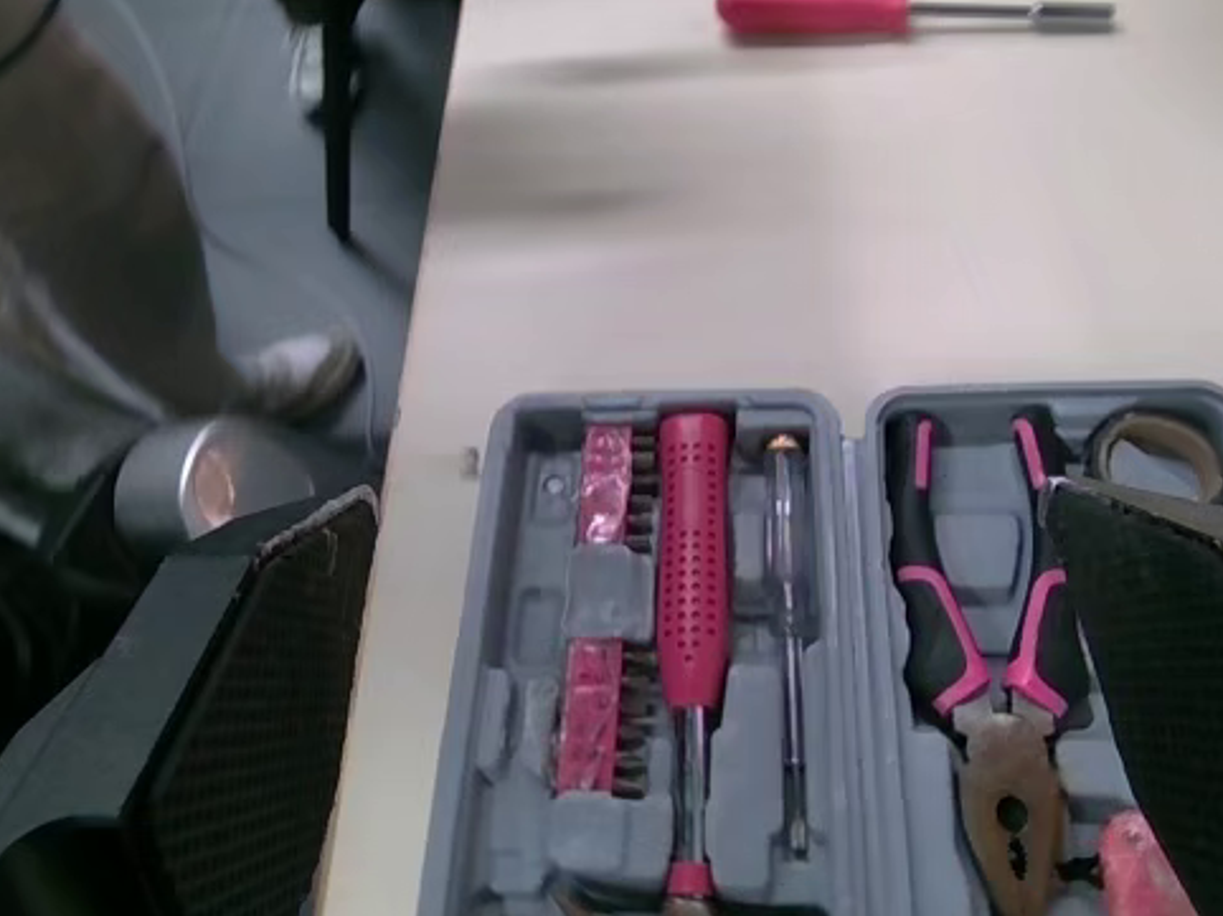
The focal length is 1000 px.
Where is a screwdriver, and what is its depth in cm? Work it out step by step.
Position in the image: (770, 8)
Edge pixels: (716, 6), (1112, 6)
Size in the image = 1112 − 716 = 396 px
Actual size ≈ 17.4 cm
Depth = focal length × actual size / size in the image = 1000 × 17.4 / 396 = 43.9 cm
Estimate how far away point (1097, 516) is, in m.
0.094
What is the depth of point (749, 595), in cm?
31.3
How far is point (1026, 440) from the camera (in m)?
0.319
